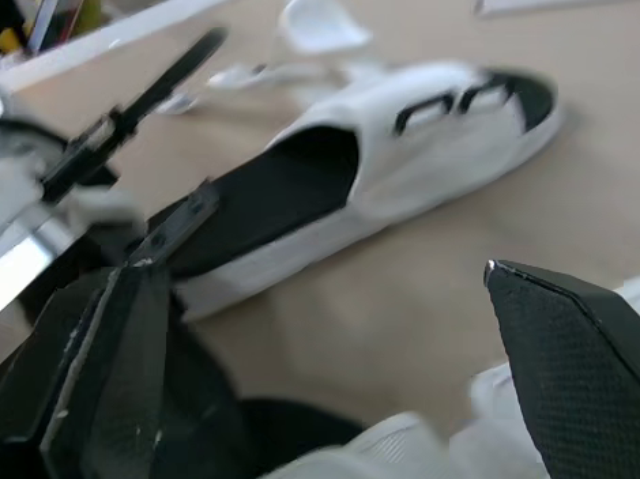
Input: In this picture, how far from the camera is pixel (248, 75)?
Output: ~35.0 centimeters.
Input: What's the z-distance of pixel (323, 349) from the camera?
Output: ~23.4 centimeters.
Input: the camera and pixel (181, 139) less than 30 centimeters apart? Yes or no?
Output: No.
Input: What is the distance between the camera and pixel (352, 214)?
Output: ~26.2 centimeters.
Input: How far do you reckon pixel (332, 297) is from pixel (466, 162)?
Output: ~9.6 centimeters.
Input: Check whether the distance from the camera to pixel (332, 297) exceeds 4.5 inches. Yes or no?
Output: Yes.
